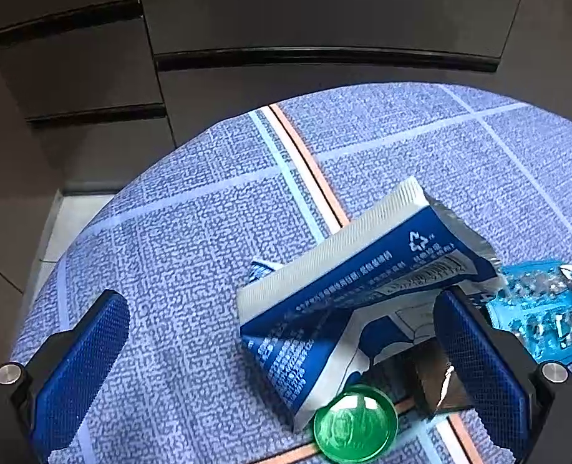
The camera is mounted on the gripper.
**Give the pixel coordinates of a crumpled wrapper.**
(357, 301)

